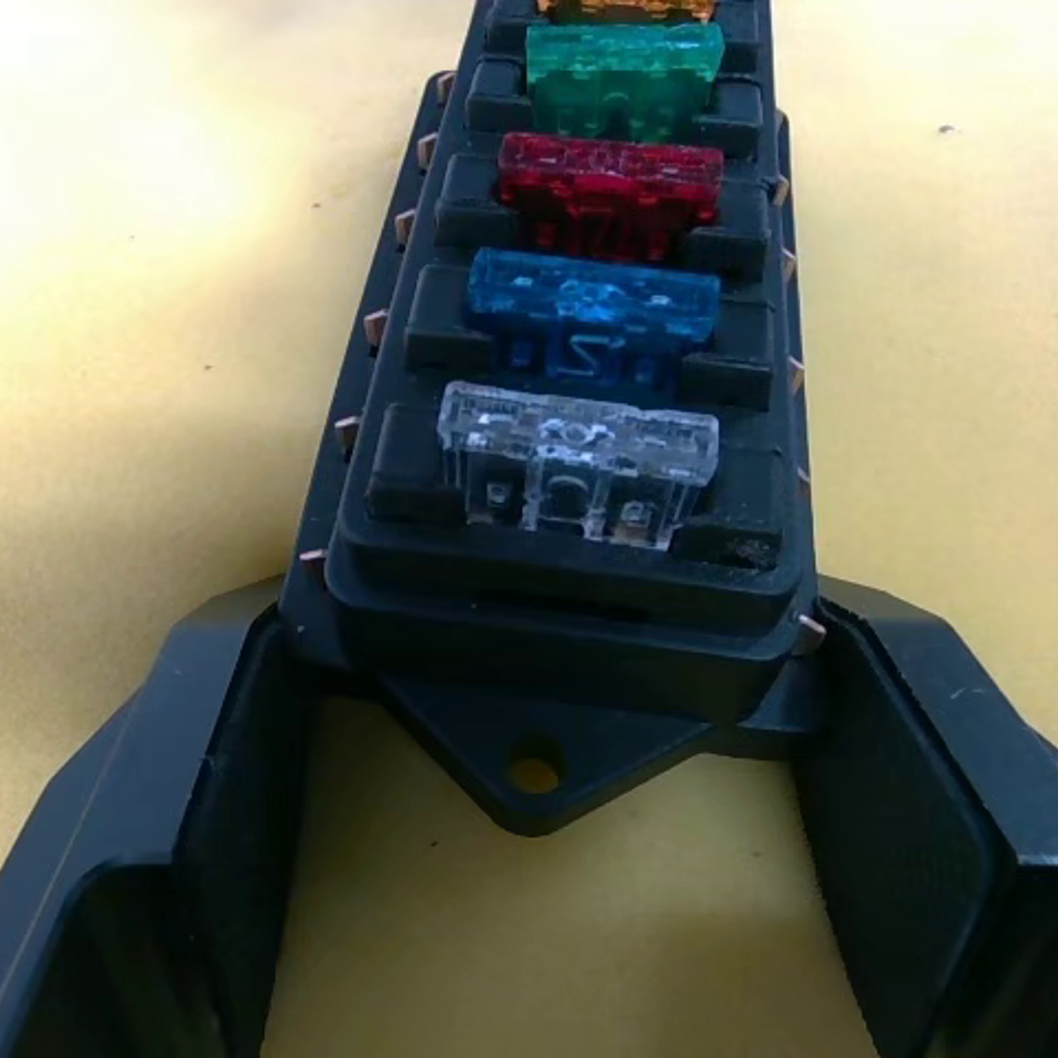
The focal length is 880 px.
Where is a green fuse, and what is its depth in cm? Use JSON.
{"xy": [607, 82], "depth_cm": 9.9}
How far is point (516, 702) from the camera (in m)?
0.075
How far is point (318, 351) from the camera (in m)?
0.112
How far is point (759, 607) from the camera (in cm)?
6.6
